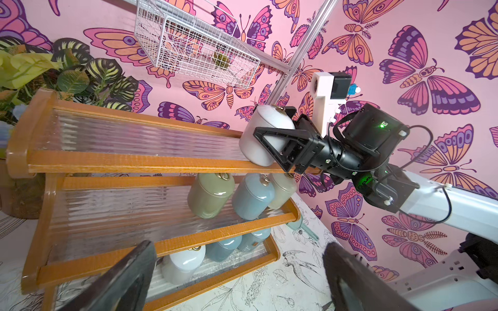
Hey, can you tell me if the light blue canister at 255,192 is narrower than 1.6 inches?
A) Yes
B) No
Answer: B
Compared to the bottom tier at 213,274, which way vertically is the green canister at 213,187 in the image, down or up?
A) down
B) up
Answer: B
Tell me the move, in the camera's own directions (left/right, up/down, forward/back), that brings the green canister at 213,187 to where the white canister at 182,262 is.
A) 2 inches right, 5 inches up, 1 inch forward
B) 2 inches left, 5 inches up, 1 inch forward
C) 2 inches left, 5 inches down, 1 inch forward
D) 2 inches right, 5 inches down, 1 inch forward
Answer: C
To reach the light blue canister at 255,192, which vertical direction in the picture must the bottom tier at 213,274 travel?
A) up
B) down
Answer: A
